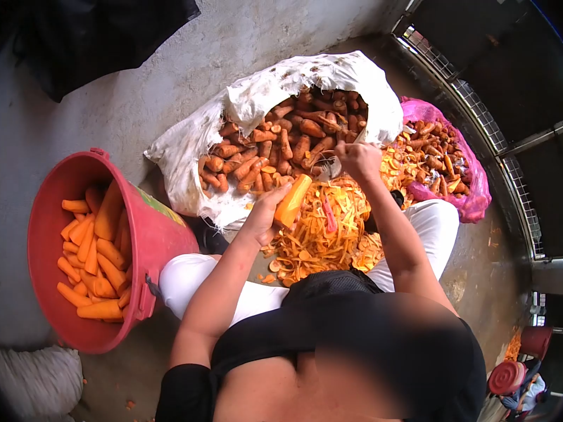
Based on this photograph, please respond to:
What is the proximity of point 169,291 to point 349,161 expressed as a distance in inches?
17.42

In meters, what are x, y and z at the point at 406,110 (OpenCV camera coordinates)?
(0.653, -0.537, 0.906)

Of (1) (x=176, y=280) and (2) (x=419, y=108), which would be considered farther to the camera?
(2) (x=419, y=108)

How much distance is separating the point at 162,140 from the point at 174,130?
0.06m

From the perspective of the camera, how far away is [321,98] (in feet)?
2.68

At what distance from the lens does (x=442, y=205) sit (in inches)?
17.11

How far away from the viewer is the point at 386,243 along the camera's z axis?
377 millimetres

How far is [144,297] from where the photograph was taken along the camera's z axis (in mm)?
291

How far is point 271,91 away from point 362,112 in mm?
389

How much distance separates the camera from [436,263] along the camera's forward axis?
1.335 feet

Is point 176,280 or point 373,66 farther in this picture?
point 373,66

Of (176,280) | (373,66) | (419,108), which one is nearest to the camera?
(176,280)

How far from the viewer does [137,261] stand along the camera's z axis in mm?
291

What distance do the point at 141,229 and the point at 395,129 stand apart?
971mm

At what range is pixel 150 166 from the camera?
31.66 inches

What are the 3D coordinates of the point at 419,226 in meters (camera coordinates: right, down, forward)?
(0.336, 0.034, 0.446)

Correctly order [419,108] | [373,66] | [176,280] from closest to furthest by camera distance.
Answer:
[176,280] < [373,66] < [419,108]

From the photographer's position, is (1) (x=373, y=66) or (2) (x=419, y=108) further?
(2) (x=419, y=108)

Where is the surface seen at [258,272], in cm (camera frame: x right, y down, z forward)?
(-9.3, 25.1, 85.3)

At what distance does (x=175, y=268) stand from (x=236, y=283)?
13.8 centimetres

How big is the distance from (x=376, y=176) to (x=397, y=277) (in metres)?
0.21

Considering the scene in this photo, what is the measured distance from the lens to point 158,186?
32.73 inches

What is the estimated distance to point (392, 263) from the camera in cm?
36.8
